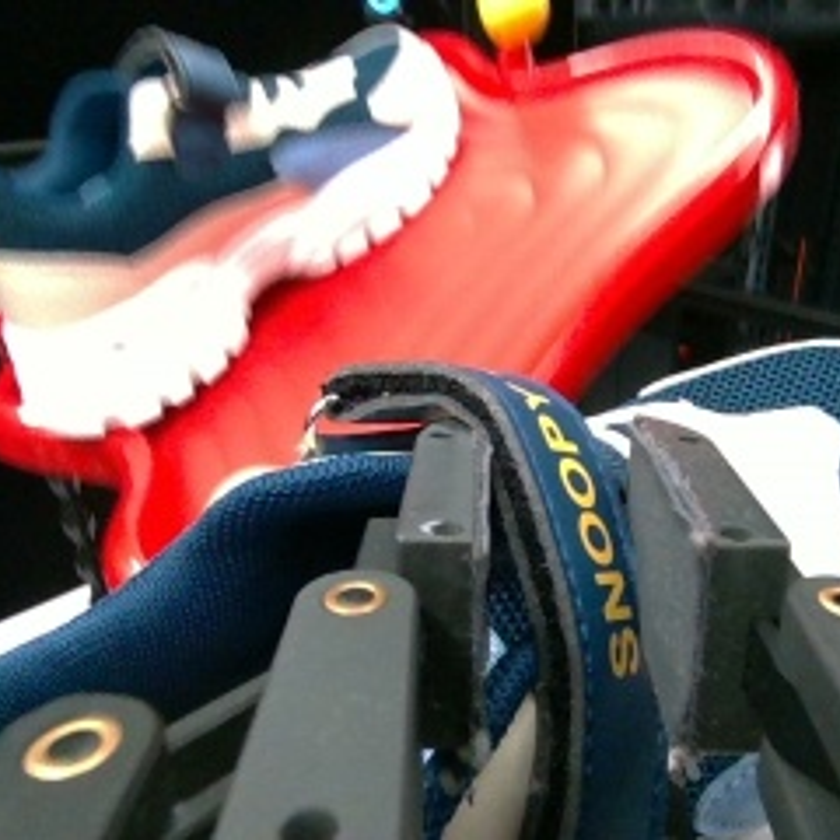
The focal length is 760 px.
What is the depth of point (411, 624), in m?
0.065
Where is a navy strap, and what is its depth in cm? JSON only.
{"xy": [600, 761], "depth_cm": 8.6}
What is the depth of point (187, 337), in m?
0.277
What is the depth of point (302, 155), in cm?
29.6
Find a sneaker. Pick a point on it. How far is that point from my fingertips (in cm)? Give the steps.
Where the fingertips would meet: at (542, 463), depth ≈ 11.2 cm
Sneaker: at (218, 183), depth ≈ 27.9 cm
Forward = object depth − fingertip depth = 27.9 − 11.2 = 16.7 cm
Right of the fingertips ≈ -10.5 cm
Down from the fingertips ≈ -9.3 cm
Straight-line distance = √(forward² + right² + down²) = √(16.7² + (-10.5)² + (-9.3)²) = 21.8 cm
